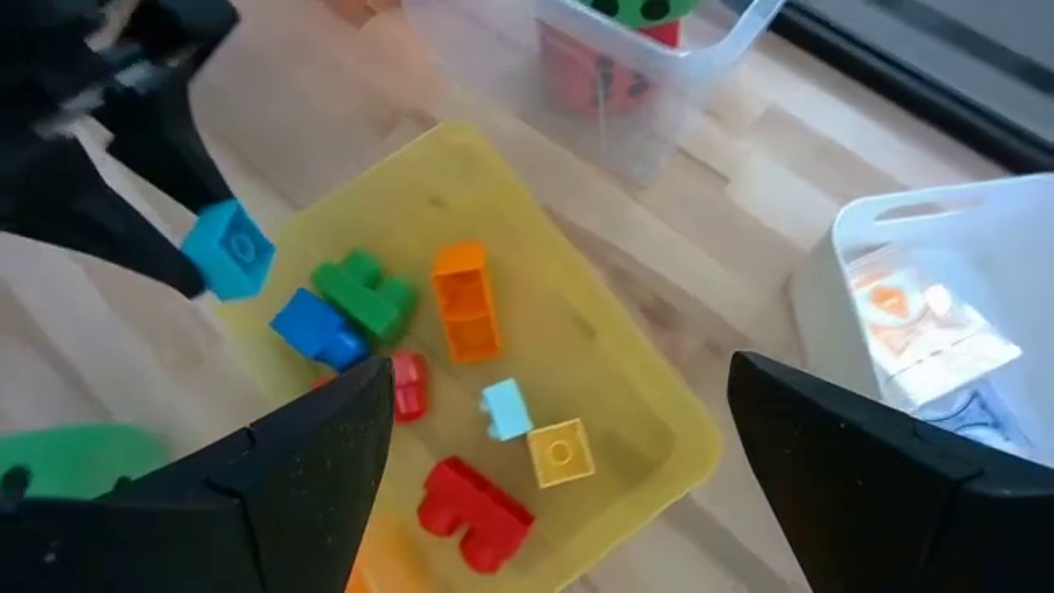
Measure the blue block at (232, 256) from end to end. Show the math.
Actual span: about 4.2 cm
Edges: (199, 215), (259, 289)
Span in pixels = sqrt((259 - 199)^2 + (289 - 215)^2) = 95 px
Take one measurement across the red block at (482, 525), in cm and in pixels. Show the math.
Actual span: about 6.2 cm
Edges: (427, 482), (515, 551)
Span in pixels = sqrt((515 - 427)^2 + (551 - 482)^2) = 112 px
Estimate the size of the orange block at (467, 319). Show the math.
Actual span: about 7.5 cm
Edges: (454, 244), (475, 361)
Span in pixels = sqrt((475 - 454)^2 + (361 - 244)^2) = 119 px
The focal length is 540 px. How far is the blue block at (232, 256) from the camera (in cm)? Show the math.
Depth = focal length * actual span / span in pixels = 540 * 4.2 / 95 = 23.9 cm
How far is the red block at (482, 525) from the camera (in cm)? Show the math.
Depth = focal length * actual span / span in pixels = 540 * 6.2 / 112 = 29.9 cm
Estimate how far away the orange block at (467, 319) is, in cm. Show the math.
Depth = focal length * actual span / span in pixels = 540 * 7.5 / 119 = 34.0 cm
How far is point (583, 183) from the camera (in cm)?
39.0
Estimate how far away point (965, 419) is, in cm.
30.3
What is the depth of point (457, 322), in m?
0.330
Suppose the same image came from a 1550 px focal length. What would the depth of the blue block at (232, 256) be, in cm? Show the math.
Depth = focal length * actual span / span in pixels = 1550 * 4.2 / 95 = 68.5 cm
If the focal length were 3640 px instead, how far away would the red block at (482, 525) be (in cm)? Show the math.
Depth = focal length * actual span / span in pixels = 3640 * 6.2 / 112 = 201.5 cm
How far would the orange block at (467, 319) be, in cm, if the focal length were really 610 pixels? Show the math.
Depth = focal length * actual span / span in pixels = 610 * 7.5 / 119 = 38.4 cm
